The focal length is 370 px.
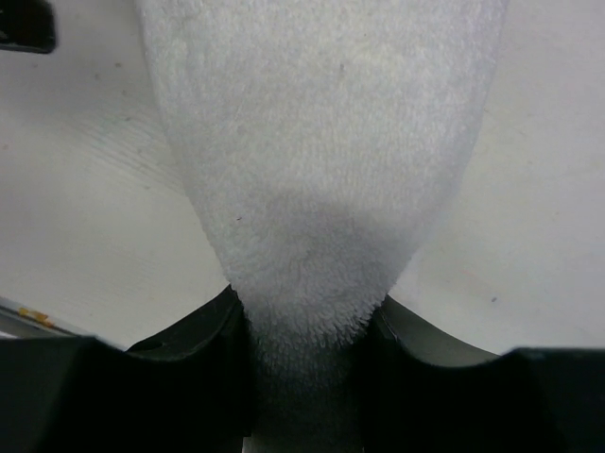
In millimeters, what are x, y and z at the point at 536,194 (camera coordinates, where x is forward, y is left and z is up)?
(264, -162, 27)

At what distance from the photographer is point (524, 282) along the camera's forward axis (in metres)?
0.28

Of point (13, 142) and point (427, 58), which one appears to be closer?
point (427, 58)

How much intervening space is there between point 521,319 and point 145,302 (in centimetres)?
29.1

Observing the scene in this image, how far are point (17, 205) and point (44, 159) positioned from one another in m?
0.04

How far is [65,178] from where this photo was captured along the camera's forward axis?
0.796 feet

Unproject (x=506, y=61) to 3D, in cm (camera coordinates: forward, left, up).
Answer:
(23.6, -12.6, 11.0)

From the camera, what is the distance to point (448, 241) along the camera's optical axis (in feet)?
0.89

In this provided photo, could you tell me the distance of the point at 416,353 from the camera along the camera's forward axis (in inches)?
2.60

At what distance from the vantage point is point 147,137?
23.8 cm

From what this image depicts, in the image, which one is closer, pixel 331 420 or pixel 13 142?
pixel 331 420

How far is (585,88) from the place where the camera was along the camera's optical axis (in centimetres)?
24.4

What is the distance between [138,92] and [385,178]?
20.1cm

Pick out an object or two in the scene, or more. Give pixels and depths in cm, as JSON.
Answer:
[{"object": "white towel", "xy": [321, 142], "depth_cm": 8.6}]

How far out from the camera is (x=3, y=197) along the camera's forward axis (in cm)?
24.4

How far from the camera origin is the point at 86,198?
24.7 cm

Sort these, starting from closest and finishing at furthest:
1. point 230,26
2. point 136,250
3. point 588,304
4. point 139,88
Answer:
point 230,26 → point 139,88 → point 136,250 → point 588,304

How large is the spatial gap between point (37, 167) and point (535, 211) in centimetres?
34.4
